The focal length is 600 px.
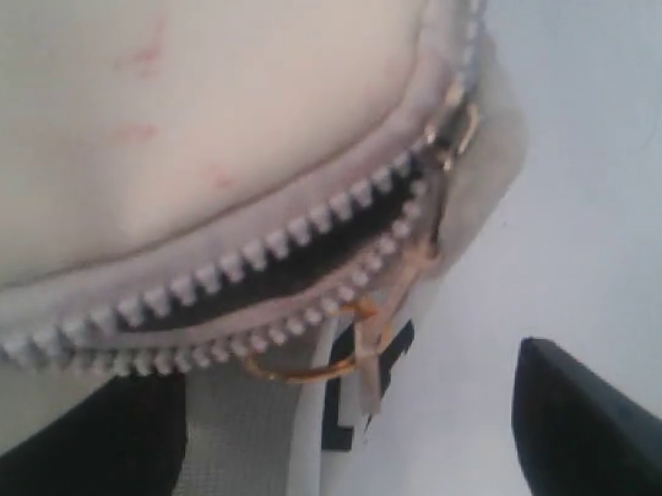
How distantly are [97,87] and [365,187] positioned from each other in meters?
0.036

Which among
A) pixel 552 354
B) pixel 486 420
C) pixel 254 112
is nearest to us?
pixel 254 112

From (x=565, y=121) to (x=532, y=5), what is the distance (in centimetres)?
5.5

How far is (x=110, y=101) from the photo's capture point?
0.246 feet

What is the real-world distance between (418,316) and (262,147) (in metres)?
0.147

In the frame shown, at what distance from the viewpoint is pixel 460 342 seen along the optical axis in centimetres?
22.1

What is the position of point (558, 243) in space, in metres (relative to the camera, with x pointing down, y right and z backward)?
(-0.002, 0.097, -0.258)

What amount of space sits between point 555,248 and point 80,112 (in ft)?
0.729

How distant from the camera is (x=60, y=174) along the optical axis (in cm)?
7.3

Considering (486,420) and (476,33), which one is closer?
(476,33)

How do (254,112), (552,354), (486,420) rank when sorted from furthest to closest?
(486,420), (552,354), (254,112)

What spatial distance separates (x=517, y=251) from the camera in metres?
0.244

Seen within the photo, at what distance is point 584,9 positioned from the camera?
0.292 metres

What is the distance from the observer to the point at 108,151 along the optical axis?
7.4 cm

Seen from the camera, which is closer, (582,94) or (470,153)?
(470,153)

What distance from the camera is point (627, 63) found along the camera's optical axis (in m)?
0.306

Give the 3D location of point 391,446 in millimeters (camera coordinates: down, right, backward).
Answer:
(64, 20, -199)

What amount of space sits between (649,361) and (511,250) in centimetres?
9.6

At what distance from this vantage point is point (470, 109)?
0.270 ft

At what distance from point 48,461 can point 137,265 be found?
0.089ft

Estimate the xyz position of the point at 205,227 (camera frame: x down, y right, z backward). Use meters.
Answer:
(-0.003, -0.016, -0.075)

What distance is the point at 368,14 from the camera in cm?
7.8

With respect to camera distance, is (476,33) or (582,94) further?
(582,94)
